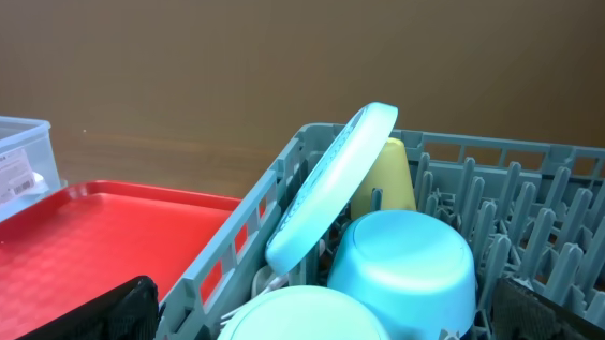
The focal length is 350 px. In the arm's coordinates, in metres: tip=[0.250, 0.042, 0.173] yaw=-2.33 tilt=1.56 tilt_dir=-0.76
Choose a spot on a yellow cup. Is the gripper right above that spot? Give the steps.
Yellow cup: pixel (387, 177)
Where the gripper would land: below the image
Offset right in the image ≈ 0.067 m
Offset up in the image ≈ 0.245 m
Image right, in the arm's axes = (cos(yaw), sin(yaw)) = (cos(-2.33), sin(-2.33)) = (-0.688, -0.725)
Image up, in the arm's axes = (-sin(yaw), cos(yaw)) = (0.725, -0.688)
Move = offset right * image right + offset up * image up = 0.067 * (-0.688, -0.725) + 0.245 * (0.725, -0.688) = (0.132, -0.217) m
Target = tip + move = (0.250, 0.042) + (0.132, -0.217) = (0.382, -0.175) m
Length of the move = sqrt(0.132^2 + (-0.217)^2) = 0.254 m
Lined up (within 0.02 m)? 0.254 >= 0.02, so no
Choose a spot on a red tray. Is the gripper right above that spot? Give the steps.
Red tray: pixel (108, 232)
Where the gripper would land: below the image
Offset right in the image ≈ -0.251 m
Offset up in the image ≈ 0.265 m
Image right, in the arm's axes = (cos(yaw), sin(yaw)) = (cos(-2.33), sin(-2.33)) = (-0.688, -0.725)
Image up, in the arm's axes = (-sin(yaw), cos(yaw)) = (0.725, -0.688)
Move = offset right * image right + offset up * image up = -0.251 * (-0.688, -0.725) + 0.265 * (0.725, -0.688) = (0.365, 0.000) m
Target = tip + move = (0.250, 0.042) + (0.365, 0.000) = (0.615, 0.042) m
Length of the move = sqrt(0.365^2 + 0.000^2) = 0.365 m
Lined up (within 0.02 m)? 0.365 >= 0.02, so no
